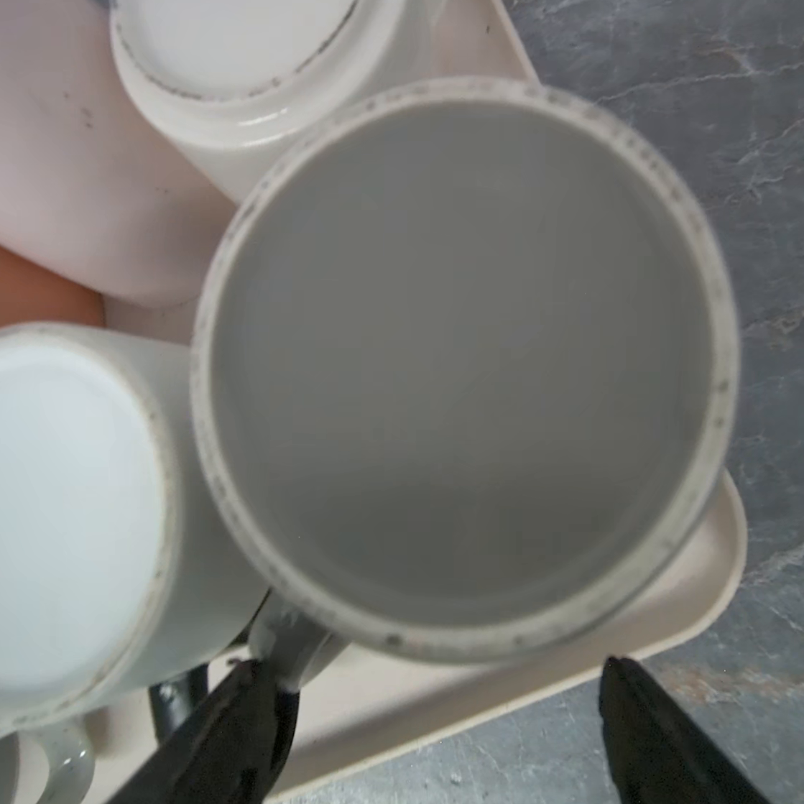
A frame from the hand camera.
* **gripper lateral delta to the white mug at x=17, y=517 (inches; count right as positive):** -3
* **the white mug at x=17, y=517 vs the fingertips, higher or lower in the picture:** higher
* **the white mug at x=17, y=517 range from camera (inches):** 3
